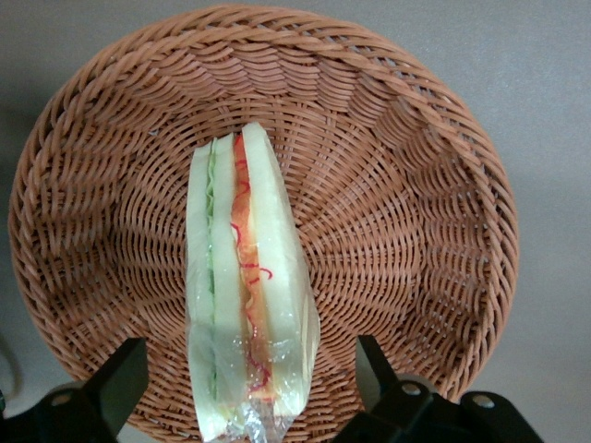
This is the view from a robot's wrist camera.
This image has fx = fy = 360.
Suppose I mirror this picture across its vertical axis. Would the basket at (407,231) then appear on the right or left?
left
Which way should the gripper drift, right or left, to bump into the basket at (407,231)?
right
